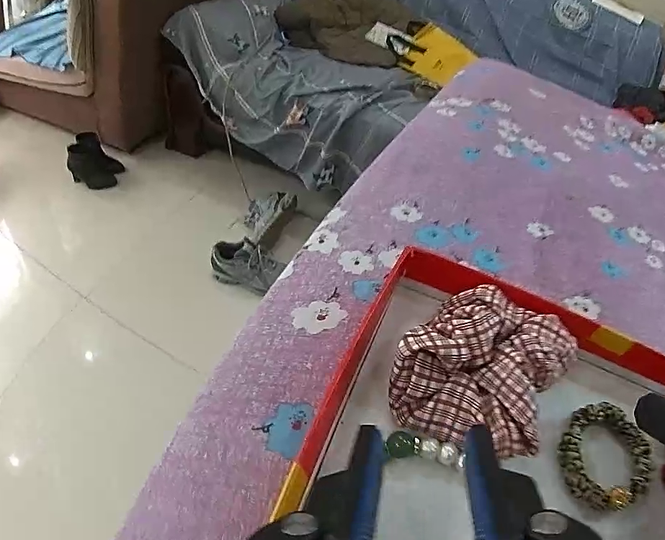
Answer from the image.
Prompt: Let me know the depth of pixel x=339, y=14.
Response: The estimated depth of pixel x=339, y=14 from the camera is 1399 millimetres.

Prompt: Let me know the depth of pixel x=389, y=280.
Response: The estimated depth of pixel x=389, y=280 from the camera is 206 millimetres.

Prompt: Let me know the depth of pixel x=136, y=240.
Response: The estimated depth of pixel x=136, y=240 from the camera is 1329 millimetres.

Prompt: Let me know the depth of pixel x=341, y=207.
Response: The estimated depth of pixel x=341, y=207 from the camera is 297 millimetres.

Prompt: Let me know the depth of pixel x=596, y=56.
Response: The estimated depth of pixel x=596, y=56 from the camera is 1191 millimetres.

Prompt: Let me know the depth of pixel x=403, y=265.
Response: The estimated depth of pixel x=403, y=265 from the camera is 220 millimetres.

